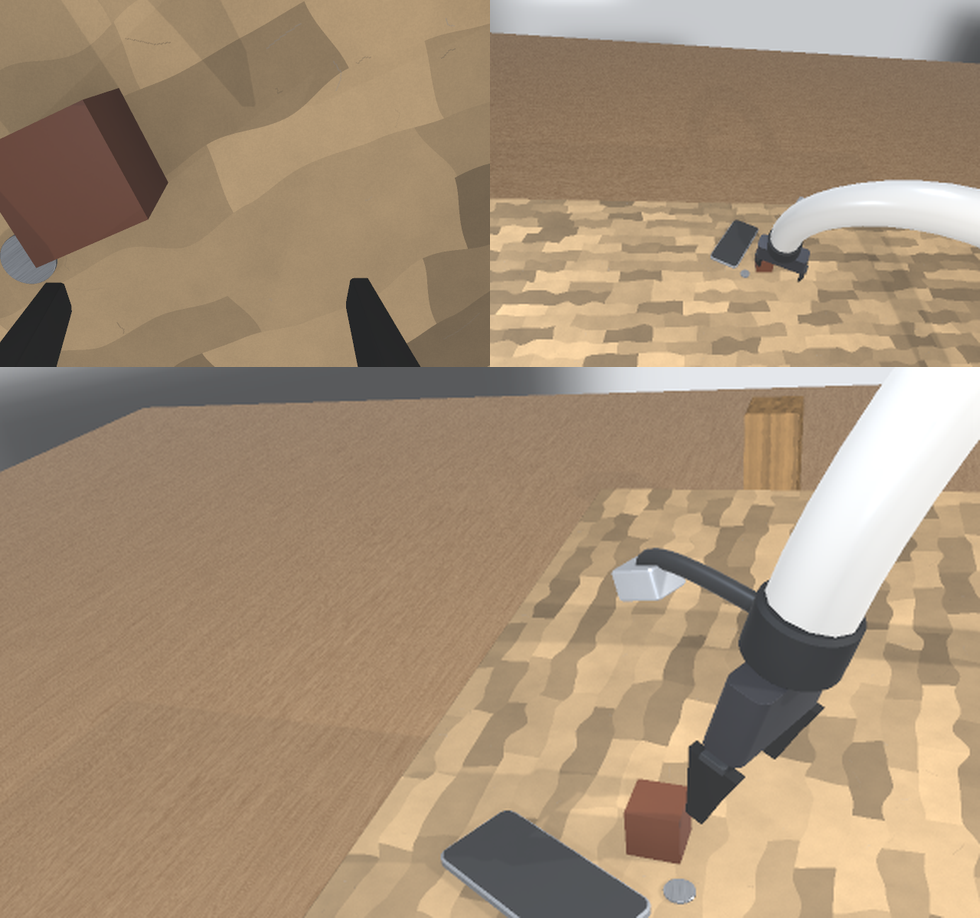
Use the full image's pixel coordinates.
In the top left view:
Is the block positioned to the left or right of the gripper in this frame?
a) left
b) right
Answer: a) left
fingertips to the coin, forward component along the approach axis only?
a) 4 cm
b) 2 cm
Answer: a) 4 cm
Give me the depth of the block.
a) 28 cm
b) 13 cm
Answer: b) 13 cm
